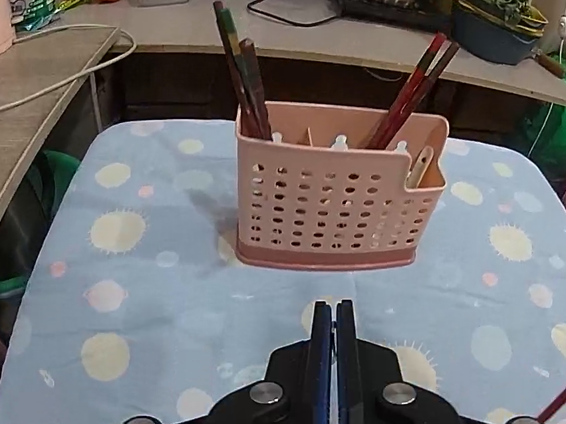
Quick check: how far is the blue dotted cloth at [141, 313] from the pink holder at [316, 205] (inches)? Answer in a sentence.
In the real scene, the blue dotted cloth at [141, 313] and the pink holder at [316, 205] are separated by 7.3 inches, point to point.

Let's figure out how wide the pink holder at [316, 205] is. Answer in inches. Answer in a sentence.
The real width of the pink holder at [316, 205] is roughly 7.0 inches.

